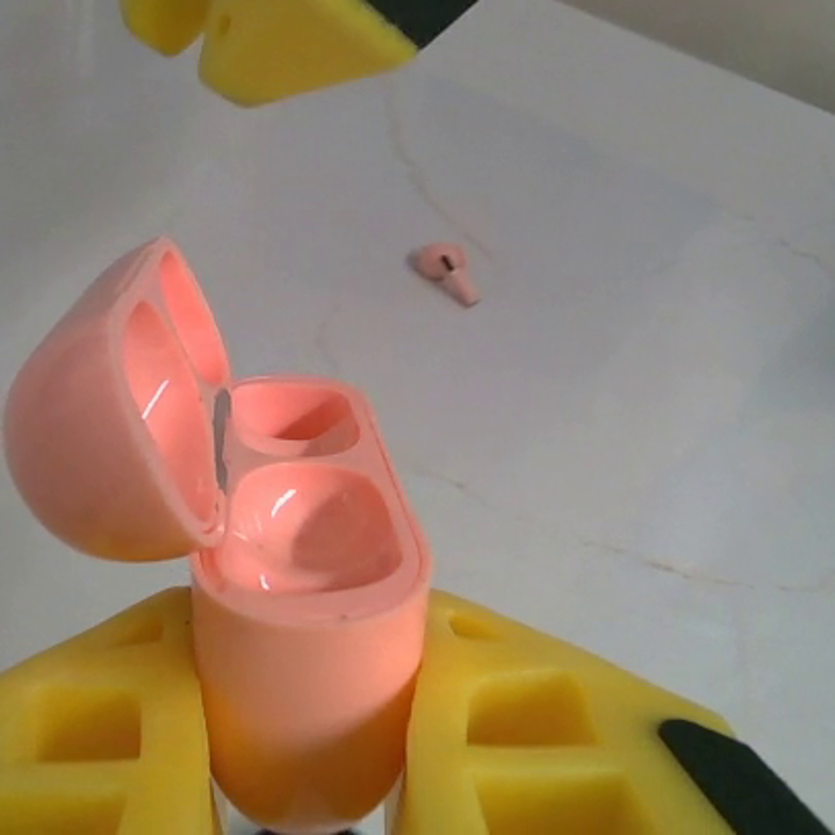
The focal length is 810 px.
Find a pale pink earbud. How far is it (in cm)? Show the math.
Pixel: (445, 264)
Opposite edges: (422, 247), (473, 284)
Span in the image = sqrt((473 - 422)^2 + (284 - 247)^2) = 63 px
Actual span ≈ 2.7 cm
Depth = focal length * actual span / span in the image = 810 * 2.7 / 63 = 34.7 cm
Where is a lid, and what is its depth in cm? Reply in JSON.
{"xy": [116, 412], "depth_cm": 6.6}
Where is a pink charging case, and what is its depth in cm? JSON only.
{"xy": [147, 455], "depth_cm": 6.6}
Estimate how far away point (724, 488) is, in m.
0.304
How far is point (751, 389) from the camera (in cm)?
34.5
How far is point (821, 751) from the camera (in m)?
0.240
